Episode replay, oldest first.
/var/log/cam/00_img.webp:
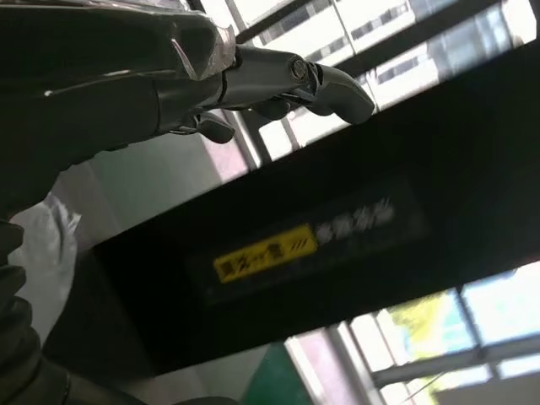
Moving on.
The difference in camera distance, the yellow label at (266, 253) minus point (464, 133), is 6 centimetres.
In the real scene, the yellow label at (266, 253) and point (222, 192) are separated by 7 centimetres, point to point.
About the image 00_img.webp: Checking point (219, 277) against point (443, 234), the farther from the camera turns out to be point (219, 277).
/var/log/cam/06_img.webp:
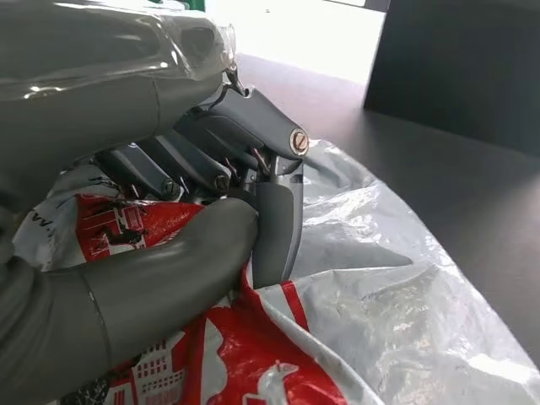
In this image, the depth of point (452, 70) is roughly 25 centimetres.
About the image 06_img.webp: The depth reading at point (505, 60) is 23 centimetres.
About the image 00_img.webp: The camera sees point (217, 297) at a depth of 34 centimetres.
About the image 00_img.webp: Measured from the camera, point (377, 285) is 30 centimetres away.
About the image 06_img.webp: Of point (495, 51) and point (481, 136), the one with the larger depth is point (481, 136).
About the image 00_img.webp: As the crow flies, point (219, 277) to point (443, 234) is 20 centimetres.
